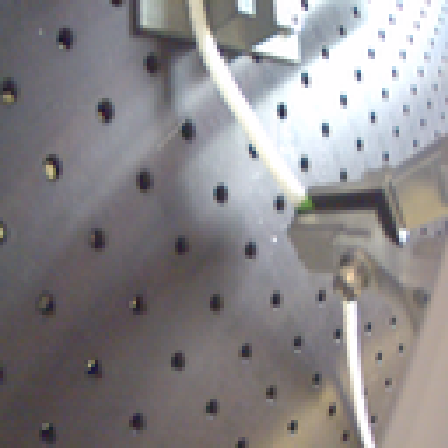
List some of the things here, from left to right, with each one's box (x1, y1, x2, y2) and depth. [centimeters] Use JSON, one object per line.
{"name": "metal block", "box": [136, 0, 301, 63], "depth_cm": 14.9}
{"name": "white cable", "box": [189, 0, 304, 206], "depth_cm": 13.5}

